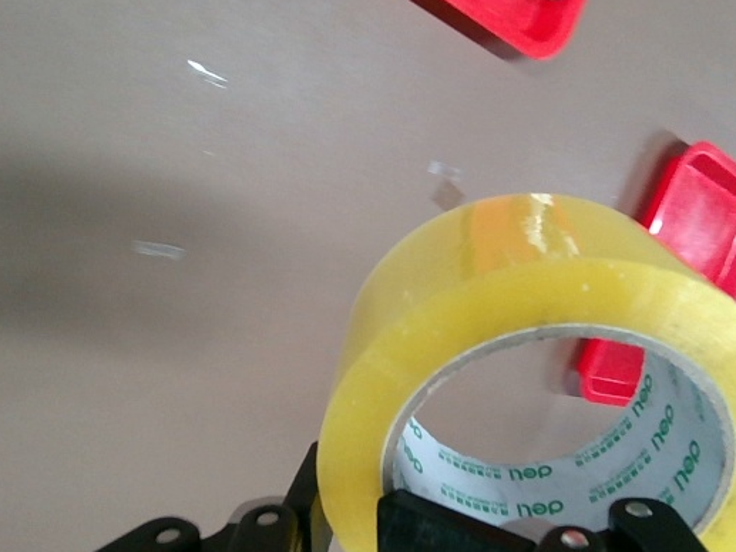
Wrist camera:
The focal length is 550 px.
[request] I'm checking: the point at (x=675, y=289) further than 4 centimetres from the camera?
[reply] yes
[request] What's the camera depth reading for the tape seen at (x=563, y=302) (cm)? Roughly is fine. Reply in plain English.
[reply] The tape seen at (x=563, y=302) sits 11 centimetres from the camera.
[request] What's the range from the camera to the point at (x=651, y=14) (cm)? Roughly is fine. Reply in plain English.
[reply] The z-distance from the camera to the point at (x=651, y=14) is 55 centimetres.
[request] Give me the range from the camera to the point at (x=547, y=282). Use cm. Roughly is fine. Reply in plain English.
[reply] The camera sees the point at (x=547, y=282) at a depth of 10 centimetres.
